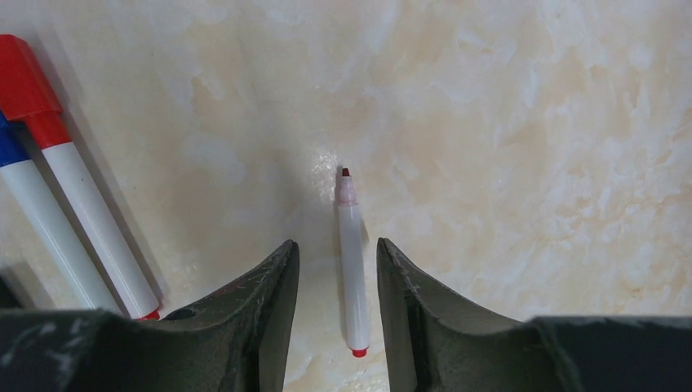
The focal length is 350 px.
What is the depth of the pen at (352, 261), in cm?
16.9
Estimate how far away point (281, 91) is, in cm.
14.1
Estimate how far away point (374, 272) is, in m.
0.166
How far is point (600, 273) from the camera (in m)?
0.208
